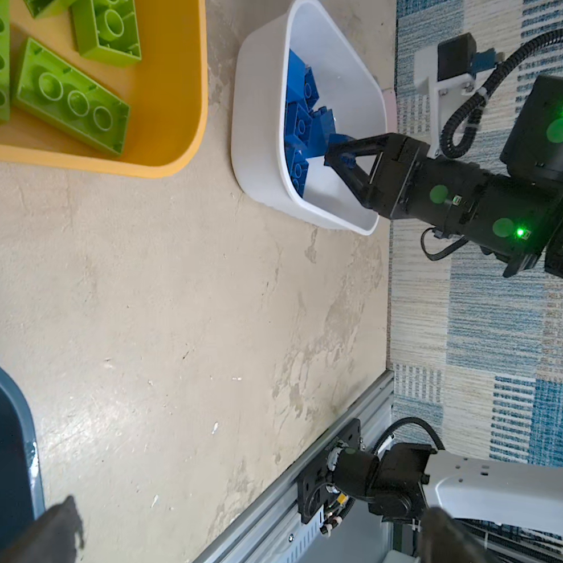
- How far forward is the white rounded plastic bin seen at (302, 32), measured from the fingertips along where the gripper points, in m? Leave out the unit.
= 0.356
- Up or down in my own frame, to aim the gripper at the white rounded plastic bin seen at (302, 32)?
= up
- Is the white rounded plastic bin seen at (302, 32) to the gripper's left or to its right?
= right
